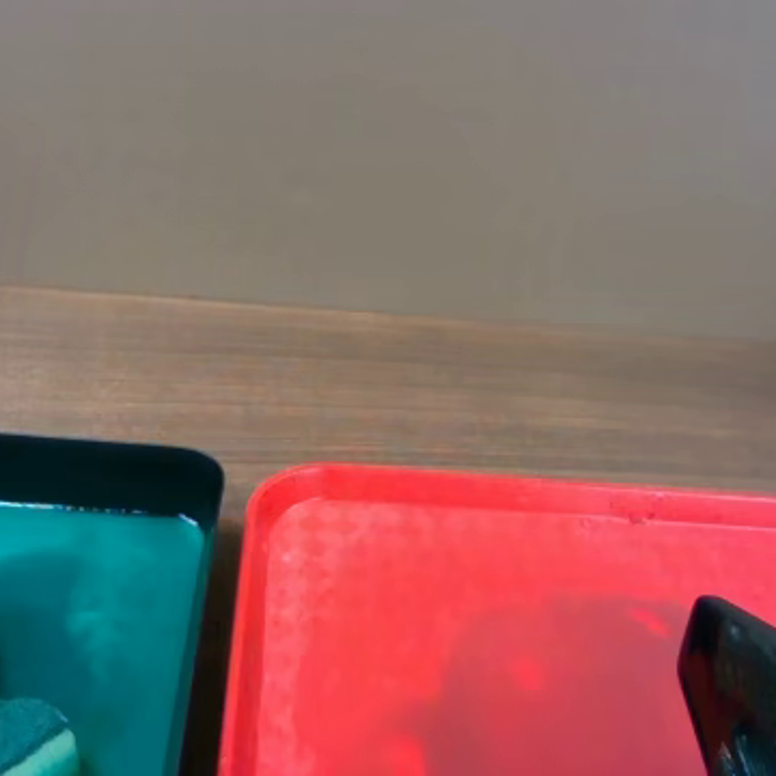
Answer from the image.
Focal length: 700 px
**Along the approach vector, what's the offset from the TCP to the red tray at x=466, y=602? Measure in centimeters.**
18.5cm.

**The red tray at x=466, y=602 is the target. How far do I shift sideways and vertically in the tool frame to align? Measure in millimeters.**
Right: 62mm, down: 166mm.

